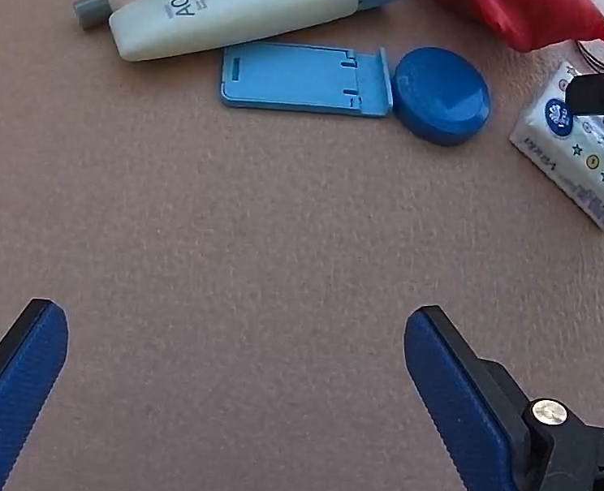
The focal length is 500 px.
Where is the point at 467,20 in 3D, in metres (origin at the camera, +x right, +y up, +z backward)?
(0.103, 0.129, -0.265)

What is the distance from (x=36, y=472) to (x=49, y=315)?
0.110 m

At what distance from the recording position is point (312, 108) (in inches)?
8.94

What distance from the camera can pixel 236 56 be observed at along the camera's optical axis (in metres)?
0.230

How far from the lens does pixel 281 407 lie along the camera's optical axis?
189mm

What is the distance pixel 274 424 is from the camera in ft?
0.611

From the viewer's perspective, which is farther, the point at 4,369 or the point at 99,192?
the point at 99,192

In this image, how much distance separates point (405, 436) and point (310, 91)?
16.1 cm

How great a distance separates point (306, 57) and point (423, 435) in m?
0.184

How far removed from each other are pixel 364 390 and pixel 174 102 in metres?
0.153

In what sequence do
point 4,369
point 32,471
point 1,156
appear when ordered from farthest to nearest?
point 1,156
point 32,471
point 4,369

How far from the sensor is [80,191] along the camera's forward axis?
200 mm

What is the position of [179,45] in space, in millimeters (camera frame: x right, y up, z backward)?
(-56, 93, -213)

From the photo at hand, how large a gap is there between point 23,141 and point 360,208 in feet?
0.520

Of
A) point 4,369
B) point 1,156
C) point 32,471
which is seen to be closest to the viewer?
point 4,369

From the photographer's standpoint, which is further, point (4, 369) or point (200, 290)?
point (200, 290)

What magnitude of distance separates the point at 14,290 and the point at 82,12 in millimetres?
145

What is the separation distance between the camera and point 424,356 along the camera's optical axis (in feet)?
0.357

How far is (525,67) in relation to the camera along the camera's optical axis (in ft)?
0.856

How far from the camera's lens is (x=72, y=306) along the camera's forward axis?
0.610 ft

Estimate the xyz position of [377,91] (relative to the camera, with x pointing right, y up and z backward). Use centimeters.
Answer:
(3.8, 7.5, -23.7)

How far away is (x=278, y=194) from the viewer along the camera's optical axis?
0.703 ft
